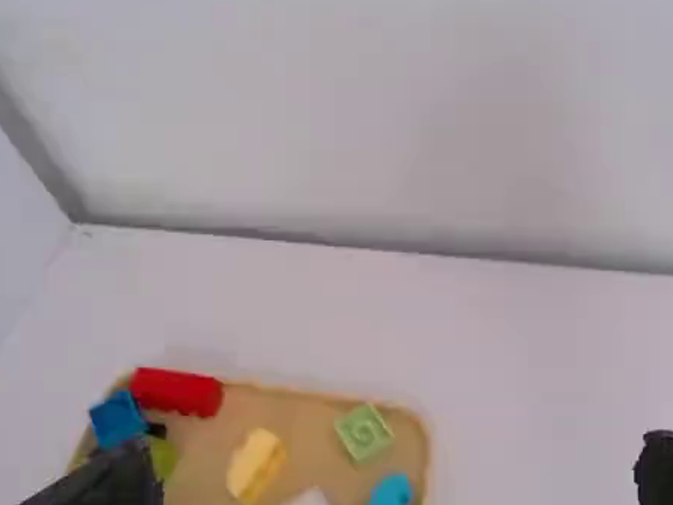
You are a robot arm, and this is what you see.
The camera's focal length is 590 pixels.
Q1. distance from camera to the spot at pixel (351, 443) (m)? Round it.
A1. approximately 0.43m

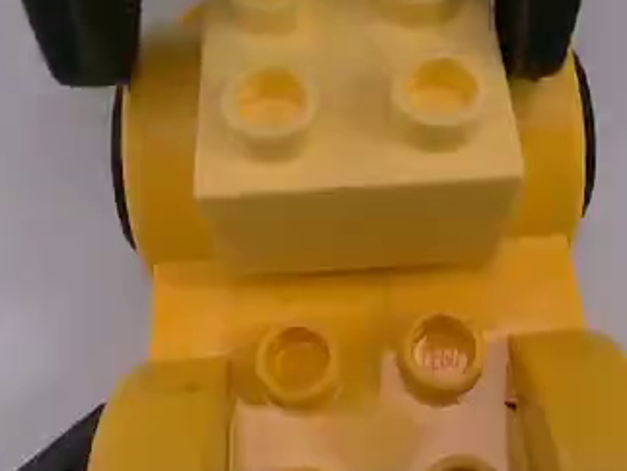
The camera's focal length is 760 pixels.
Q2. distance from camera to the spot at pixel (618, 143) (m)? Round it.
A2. approximately 0.12m

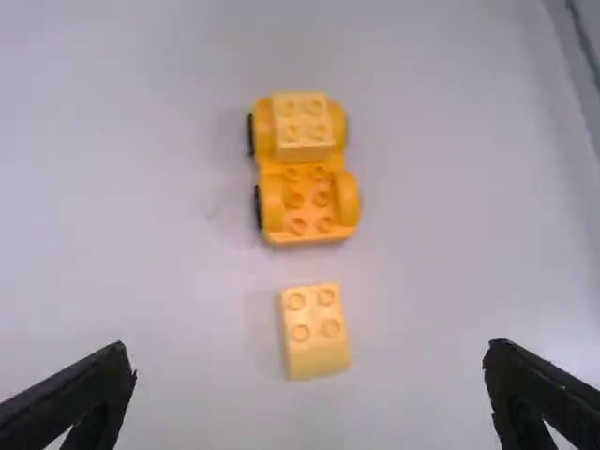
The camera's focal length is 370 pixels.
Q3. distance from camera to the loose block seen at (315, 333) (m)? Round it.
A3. approximately 0.19m

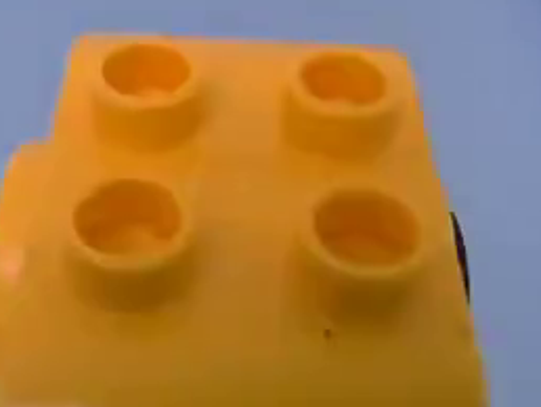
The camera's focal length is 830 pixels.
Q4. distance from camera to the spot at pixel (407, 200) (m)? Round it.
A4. approximately 0.07m

